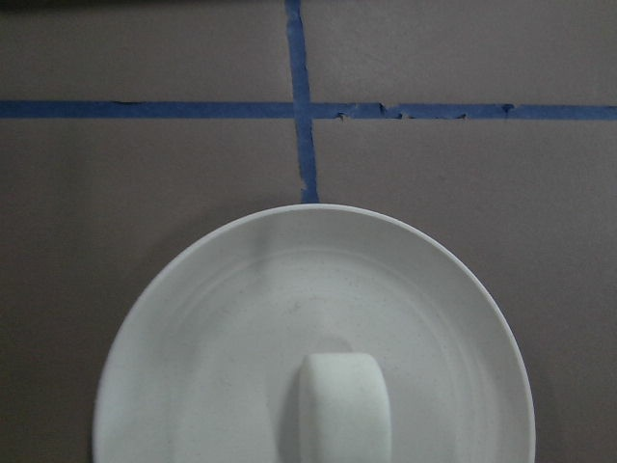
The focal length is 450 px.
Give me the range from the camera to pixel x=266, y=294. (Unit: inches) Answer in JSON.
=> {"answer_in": 9.1}
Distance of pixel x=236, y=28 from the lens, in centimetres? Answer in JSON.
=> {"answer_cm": 26.6}
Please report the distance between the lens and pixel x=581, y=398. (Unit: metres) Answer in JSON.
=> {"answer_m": 0.250}
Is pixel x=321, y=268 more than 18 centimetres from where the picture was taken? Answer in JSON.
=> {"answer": true}
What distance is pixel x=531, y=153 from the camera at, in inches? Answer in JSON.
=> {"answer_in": 11.0}
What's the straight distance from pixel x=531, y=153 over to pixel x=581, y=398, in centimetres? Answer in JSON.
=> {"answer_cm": 14.6}
